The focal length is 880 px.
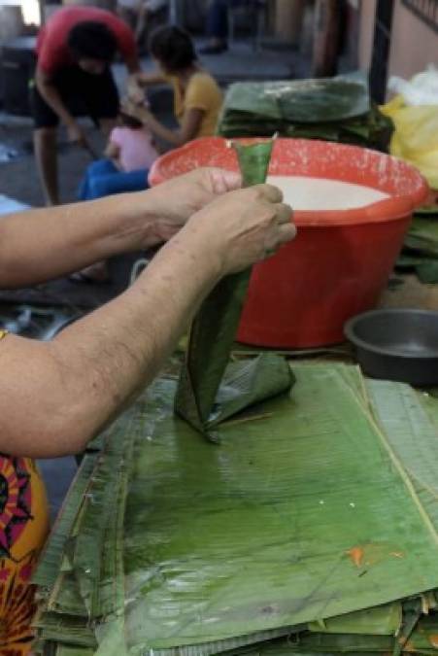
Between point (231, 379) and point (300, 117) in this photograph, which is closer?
point (231, 379)

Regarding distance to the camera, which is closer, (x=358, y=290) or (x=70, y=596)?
(x=70, y=596)

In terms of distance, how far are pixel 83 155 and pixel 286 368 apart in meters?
6.77

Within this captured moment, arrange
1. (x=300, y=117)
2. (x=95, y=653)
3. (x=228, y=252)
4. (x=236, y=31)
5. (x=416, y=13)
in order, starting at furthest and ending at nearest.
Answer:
(x=236, y=31), (x=416, y=13), (x=300, y=117), (x=228, y=252), (x=95, y=653)

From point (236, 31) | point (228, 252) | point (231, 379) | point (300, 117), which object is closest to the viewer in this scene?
point (228, 252)

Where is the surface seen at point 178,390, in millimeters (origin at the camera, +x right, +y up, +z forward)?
(-82, -124, 1754)

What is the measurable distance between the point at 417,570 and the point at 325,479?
0.28 metres

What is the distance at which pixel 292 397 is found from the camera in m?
1.83

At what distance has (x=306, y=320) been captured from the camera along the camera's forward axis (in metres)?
2.08

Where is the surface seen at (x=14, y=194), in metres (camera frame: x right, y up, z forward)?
(-1.65, 1.07, 7.06)

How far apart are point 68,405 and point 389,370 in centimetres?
91

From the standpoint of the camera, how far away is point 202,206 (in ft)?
6.00

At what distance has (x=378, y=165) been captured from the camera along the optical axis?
2254 millimetres

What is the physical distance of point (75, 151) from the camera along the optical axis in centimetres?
841

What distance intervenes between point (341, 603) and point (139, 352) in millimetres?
456

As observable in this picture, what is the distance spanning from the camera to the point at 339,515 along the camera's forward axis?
56.1 inches

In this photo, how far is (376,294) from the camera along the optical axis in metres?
2.12

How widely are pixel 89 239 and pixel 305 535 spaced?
837 millimetres

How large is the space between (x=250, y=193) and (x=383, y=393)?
0.53 metres

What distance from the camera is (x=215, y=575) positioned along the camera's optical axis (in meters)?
1.31

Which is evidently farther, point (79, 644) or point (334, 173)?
point (334, 173)

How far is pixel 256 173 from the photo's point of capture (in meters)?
1.67

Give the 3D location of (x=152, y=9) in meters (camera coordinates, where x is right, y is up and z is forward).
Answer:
(-0.92, 4.43, 12.20)
